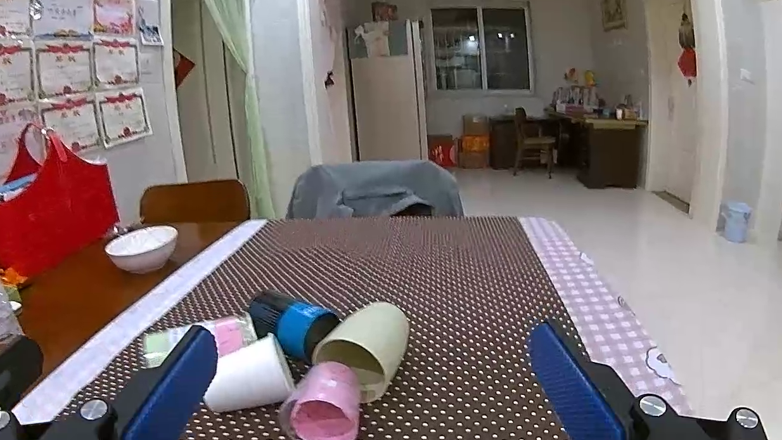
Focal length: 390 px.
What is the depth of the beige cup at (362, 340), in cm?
39.5
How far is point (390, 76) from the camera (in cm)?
378.6
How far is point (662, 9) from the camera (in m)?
2.62
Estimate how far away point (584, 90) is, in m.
4.37
